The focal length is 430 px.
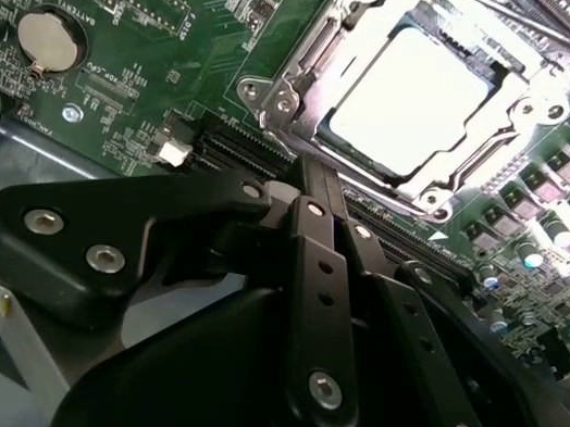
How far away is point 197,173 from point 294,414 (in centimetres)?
6.8

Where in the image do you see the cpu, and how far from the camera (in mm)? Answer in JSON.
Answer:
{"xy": [405, 98], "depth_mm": 146}

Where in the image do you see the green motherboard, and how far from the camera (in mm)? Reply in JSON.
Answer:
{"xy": [150, 27], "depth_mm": 144}

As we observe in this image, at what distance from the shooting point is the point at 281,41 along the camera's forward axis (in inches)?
5.71

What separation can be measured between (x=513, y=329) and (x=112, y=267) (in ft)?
0.718

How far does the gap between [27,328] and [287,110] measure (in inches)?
4.28

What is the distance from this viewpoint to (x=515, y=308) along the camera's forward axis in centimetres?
21.5

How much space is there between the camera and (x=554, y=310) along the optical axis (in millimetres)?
215

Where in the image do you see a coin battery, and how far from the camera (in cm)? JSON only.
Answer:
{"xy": [46, 40], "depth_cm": 14.2}

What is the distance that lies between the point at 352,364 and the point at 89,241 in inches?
1.98

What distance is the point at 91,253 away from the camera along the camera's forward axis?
74 millimetres

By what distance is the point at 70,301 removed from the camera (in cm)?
6.9

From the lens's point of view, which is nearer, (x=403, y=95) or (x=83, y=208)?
(x=83, y=208)

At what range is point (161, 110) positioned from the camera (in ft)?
0.532

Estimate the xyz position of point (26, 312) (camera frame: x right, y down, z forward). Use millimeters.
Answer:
(-43, 16, 70)

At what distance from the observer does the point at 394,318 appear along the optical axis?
0.091m

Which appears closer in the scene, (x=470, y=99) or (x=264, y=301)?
(x=264, y=301)

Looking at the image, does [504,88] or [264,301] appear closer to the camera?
[264,301]

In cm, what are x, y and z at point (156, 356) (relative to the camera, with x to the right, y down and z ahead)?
(-2.0, 2.2, 6.6)

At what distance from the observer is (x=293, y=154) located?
0.167 meters
